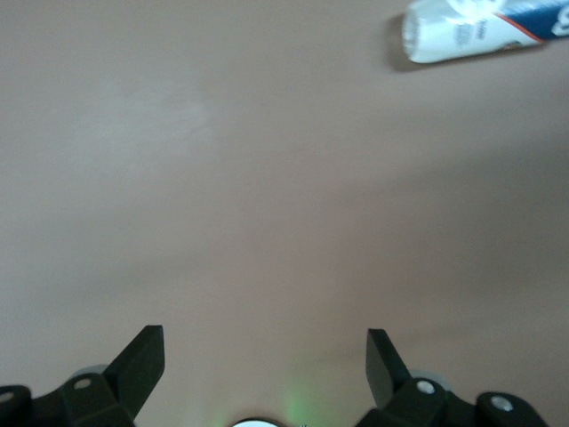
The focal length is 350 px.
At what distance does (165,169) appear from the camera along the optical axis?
0.540 m

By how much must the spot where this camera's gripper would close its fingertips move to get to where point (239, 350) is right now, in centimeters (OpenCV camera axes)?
(-7.8, 18.3, 47.0)

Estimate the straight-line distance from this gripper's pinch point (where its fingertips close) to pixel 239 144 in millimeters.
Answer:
406

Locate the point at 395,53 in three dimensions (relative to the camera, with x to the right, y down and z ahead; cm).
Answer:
(15.2, -23.1, 48.4)

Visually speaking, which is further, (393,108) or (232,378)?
(232,378)

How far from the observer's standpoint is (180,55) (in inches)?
19.37

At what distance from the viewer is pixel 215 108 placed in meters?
0.512

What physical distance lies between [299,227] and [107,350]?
0.436 metres

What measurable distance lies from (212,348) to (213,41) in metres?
0.515

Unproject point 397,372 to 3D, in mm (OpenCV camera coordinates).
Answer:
(37, 52, 115)

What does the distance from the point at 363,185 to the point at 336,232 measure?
0.087 m

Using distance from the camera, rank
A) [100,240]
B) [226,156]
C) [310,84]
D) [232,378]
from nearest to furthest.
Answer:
1. [310,84]
2. [226,156]
3. [100,240]
4. [232,378]

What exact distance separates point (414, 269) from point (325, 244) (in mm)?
157

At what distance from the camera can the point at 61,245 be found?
584mm

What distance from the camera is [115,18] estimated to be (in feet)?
1.575

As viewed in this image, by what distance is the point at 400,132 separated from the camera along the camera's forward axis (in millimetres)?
514

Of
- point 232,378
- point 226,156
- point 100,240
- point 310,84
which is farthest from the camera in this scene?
point 232,378

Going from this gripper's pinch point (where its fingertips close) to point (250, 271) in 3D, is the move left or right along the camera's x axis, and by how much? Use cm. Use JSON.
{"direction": "left", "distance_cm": 5.3}

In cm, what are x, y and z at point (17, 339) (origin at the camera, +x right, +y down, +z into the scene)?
(-50.7, 22.9, 64.2)

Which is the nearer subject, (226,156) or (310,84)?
(310,84)

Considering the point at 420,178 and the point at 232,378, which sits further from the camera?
the point at 232,378

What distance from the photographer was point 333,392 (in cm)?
65.6

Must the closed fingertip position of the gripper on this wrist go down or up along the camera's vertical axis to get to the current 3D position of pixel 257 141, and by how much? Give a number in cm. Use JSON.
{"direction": "up", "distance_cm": 17.7}

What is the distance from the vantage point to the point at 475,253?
567 millimetres

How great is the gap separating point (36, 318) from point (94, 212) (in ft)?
0.823

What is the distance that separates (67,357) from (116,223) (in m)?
0.302

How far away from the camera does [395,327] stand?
2.005 feet
